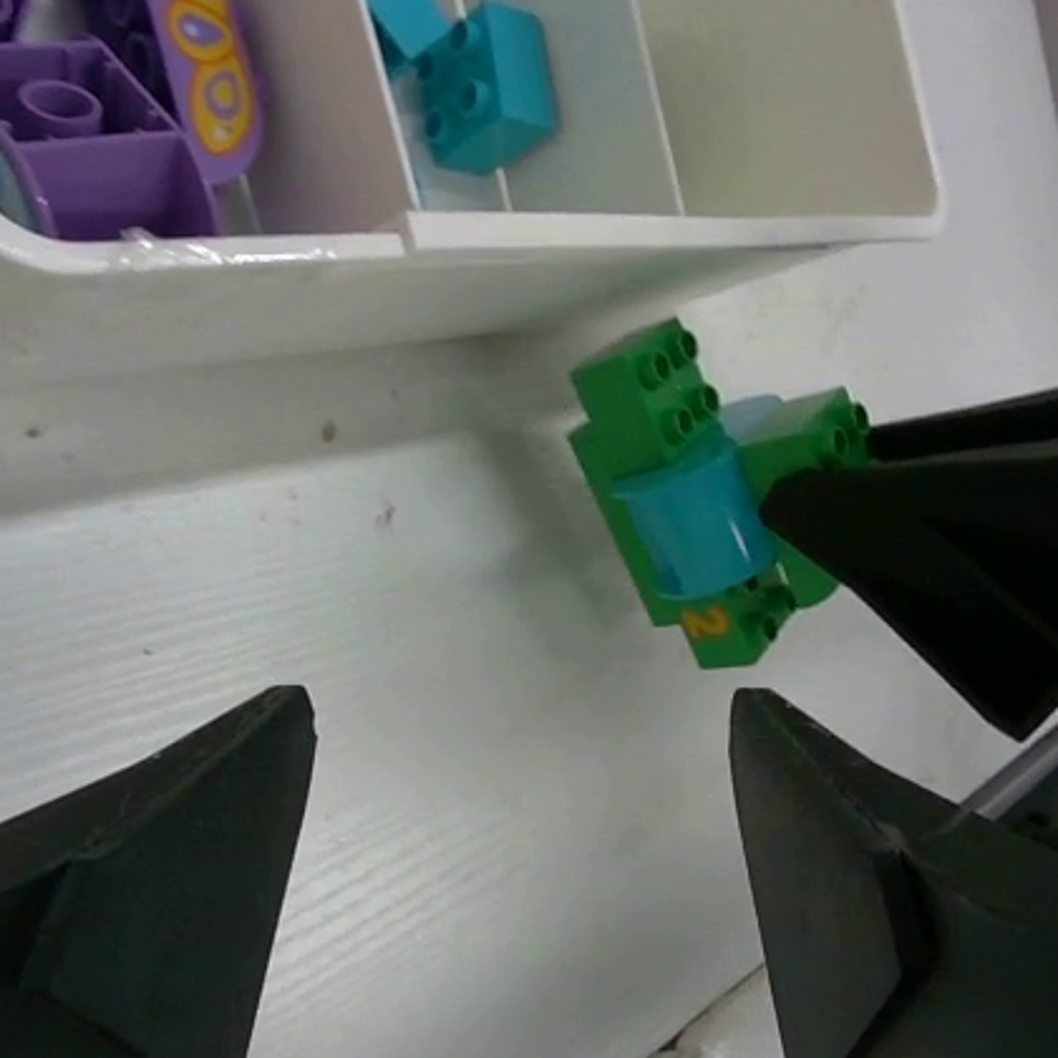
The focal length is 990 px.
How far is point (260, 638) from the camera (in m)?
0.24
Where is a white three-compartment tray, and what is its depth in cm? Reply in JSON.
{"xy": [744, 122], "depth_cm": 32.5}
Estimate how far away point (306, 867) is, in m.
0.24
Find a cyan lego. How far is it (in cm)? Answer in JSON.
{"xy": [492, 114], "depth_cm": 25.9}
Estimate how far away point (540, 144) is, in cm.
27.7
